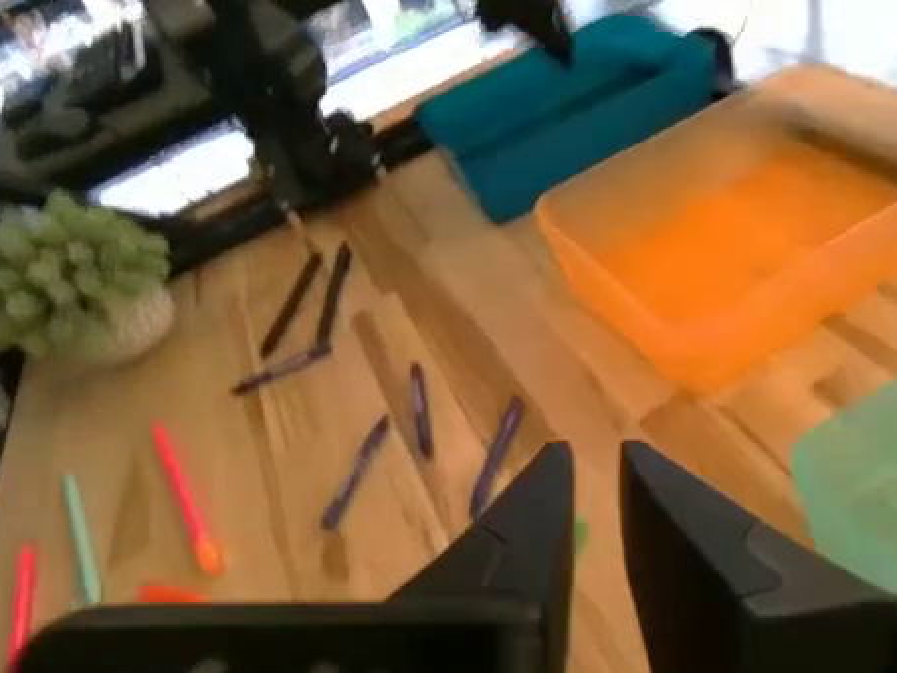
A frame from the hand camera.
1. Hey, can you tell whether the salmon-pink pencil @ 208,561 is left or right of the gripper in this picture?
left
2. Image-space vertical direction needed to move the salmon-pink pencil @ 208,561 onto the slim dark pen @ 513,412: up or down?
up
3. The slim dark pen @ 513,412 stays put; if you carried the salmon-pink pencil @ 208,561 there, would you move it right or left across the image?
right
